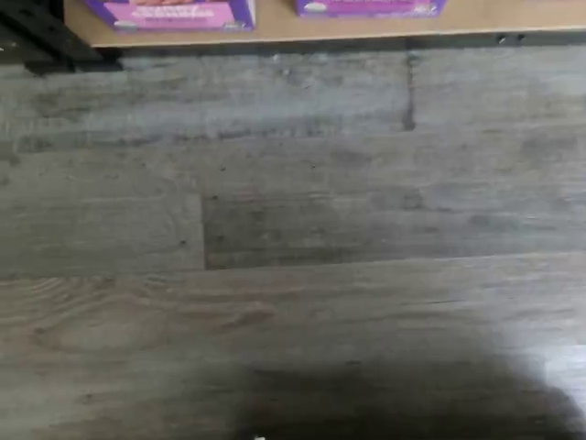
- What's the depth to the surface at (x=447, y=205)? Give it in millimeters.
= 609
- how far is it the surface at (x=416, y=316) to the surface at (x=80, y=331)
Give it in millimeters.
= 375
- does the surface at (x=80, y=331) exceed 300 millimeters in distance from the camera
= Yes.
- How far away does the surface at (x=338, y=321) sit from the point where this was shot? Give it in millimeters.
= 612
